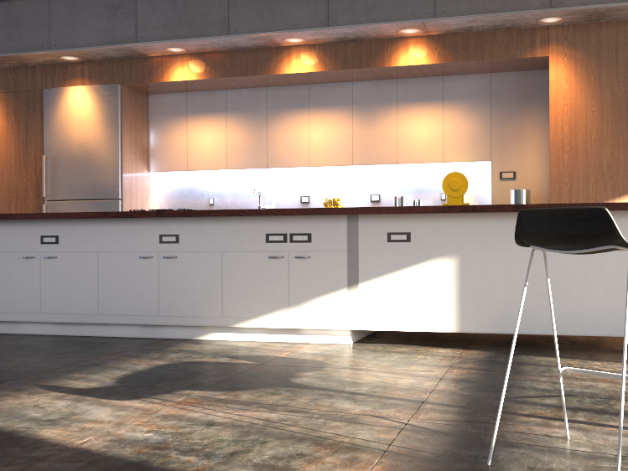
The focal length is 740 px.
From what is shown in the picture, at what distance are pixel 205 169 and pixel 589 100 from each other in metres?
4.17

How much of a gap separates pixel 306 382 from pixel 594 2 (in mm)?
4364

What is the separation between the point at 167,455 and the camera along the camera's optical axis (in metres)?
2.55

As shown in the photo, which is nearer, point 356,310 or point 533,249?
point 533,249

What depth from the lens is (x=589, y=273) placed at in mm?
4698

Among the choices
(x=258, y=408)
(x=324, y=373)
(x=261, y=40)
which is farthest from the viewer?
(x=261, y=40)

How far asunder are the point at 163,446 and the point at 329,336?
270 centimetres

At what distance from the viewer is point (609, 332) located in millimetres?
4659

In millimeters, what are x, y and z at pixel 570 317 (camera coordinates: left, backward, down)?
(-1664, -4731, 530)

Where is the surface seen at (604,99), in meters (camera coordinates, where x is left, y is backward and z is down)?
(-2.64, -6.64, -1.24)

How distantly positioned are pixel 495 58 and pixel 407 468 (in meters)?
5.38

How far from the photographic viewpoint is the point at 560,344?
506cm

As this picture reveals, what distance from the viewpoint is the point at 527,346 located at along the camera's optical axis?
16.4 ft

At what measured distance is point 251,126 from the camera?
8291 mm

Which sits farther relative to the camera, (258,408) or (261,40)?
(261,40)

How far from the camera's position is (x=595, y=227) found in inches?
85.6

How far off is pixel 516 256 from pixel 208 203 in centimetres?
466

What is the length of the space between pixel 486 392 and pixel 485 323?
4.74 feet

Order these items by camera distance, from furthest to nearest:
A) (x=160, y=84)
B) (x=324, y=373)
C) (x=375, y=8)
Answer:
(x=160, y=84) > (x=375, y=8) > (x=324, y=373)

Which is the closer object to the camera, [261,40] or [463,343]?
[463,343]

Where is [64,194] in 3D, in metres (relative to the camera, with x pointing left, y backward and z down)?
(2.72, -8.30, -0.44)

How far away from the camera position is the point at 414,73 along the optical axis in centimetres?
753

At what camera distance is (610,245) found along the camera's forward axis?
2181 mm
